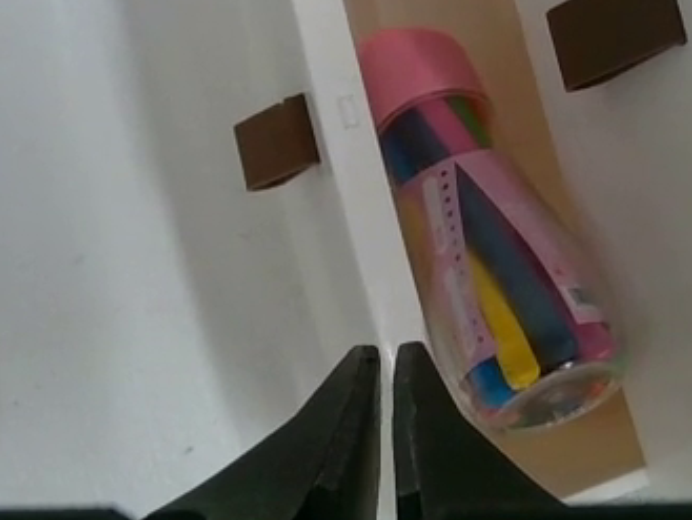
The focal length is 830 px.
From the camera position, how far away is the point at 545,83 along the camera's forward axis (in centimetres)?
21.8

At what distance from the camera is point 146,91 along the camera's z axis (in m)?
0.36

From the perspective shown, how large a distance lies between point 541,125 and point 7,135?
0.22 m

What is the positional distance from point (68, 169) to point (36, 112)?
2.6 cm

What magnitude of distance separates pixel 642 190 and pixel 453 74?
0.07 meters

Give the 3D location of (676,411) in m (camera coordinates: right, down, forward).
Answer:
(0.083, 0.038, 0.203)

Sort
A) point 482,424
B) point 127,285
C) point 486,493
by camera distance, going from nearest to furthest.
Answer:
point 486,493
point 482,424
point 127,285

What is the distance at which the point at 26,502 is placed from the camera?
1.084 ft

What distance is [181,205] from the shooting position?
1.171ft

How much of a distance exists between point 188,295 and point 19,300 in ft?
0.21

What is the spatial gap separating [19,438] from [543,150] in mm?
231

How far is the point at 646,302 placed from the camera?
7.93 inches

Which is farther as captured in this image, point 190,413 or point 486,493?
point 190,413

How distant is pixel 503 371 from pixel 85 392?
0.20 metres

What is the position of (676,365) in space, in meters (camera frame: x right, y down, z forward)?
(0.081, 0.026, 0.197)

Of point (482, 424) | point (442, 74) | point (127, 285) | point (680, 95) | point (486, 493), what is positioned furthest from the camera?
point (127, 285)

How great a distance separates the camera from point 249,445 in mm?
355

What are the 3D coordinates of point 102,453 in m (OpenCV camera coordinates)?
(-0.097, 0.077, 0.341)

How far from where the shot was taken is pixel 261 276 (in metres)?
0.36

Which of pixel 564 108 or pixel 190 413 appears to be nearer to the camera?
pixel 564 108

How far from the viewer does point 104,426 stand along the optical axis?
1.123ft

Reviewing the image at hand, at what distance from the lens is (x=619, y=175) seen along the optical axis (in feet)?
0.65

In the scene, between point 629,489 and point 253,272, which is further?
point 253,272
